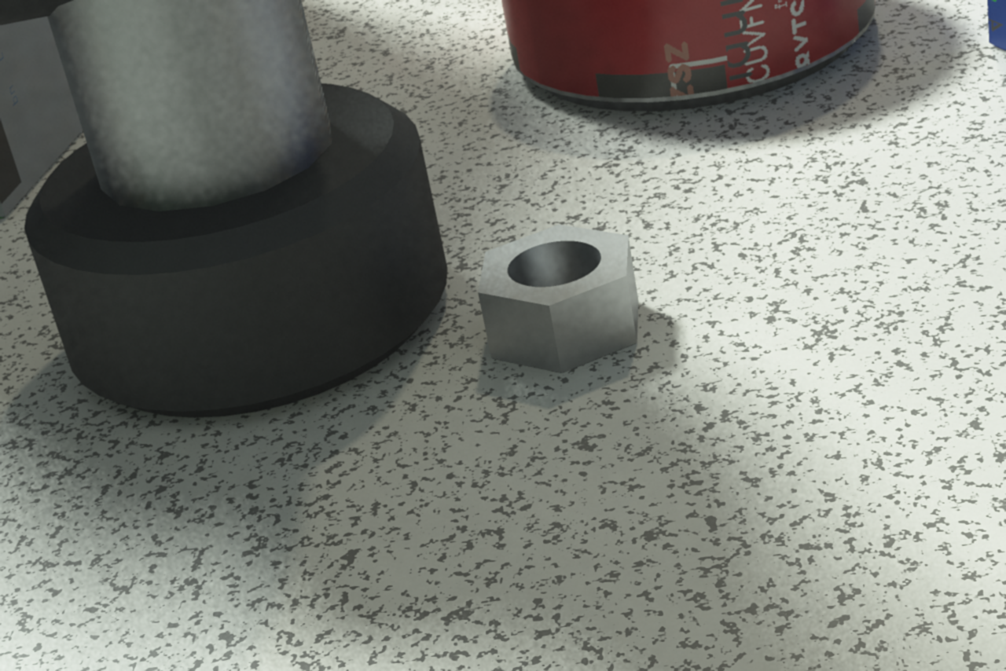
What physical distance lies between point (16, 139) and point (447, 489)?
178mm

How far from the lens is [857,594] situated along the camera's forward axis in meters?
0.250

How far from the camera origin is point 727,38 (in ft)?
1.269

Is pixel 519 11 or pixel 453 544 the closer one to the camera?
pixel 453 544

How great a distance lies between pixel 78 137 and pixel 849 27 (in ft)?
0.610

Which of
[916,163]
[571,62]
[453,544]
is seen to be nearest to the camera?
[453,544]

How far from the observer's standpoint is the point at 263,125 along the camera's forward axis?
12.19 inches

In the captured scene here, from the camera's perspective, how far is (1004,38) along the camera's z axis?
39.4 cm

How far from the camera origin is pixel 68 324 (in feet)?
1.053

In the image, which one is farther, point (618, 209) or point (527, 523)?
point (618, 209)

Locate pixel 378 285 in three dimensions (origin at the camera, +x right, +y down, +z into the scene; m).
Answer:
(-0.021, -0.009, 0.316)

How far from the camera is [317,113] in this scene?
32.1 cm

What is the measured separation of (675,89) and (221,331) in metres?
0.131

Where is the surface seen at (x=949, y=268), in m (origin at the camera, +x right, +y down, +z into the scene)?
(0.078, -0.012, 0.321)

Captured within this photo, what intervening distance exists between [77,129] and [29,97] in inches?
0.92

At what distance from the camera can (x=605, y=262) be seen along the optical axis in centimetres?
31.6

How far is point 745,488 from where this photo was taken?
0.275 metres

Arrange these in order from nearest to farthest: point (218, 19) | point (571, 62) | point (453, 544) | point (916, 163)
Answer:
1. point (453, 544)
2. point (218, 19)
3. point (916, 163)
4. point (571, 62)

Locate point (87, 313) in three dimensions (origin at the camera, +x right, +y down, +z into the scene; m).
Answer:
(-0.071, -0.004, 0.313)

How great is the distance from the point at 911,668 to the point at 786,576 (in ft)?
0.084

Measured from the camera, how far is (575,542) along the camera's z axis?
0.888 feet

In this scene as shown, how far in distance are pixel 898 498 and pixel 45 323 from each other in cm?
17.9

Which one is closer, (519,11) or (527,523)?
(527,523)
